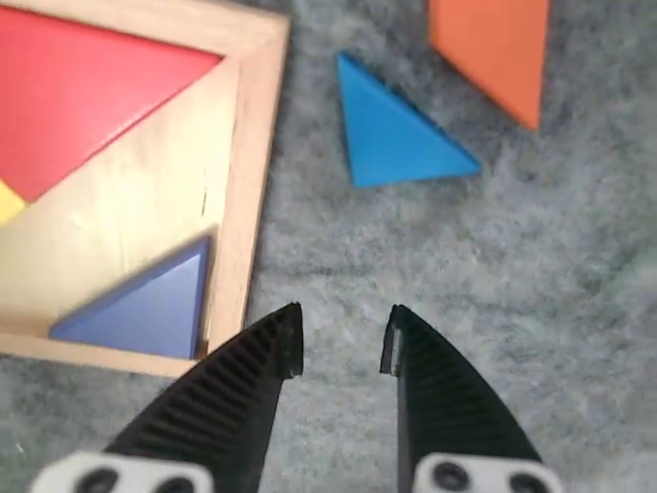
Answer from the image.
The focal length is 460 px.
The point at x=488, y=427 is 6.9cm above the work surface.
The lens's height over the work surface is 12.4cm.
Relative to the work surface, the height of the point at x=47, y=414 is 0.0cm.
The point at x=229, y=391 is 5.9cm above the work surface.
